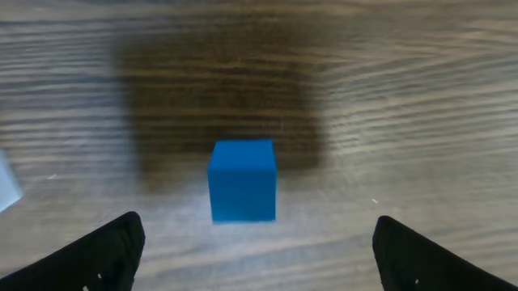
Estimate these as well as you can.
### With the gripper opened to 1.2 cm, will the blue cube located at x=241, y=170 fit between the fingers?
No

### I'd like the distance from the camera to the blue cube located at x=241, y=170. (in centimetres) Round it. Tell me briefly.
The distance from the camera to the blue cube located at x=241, y=170 is 10 cm.

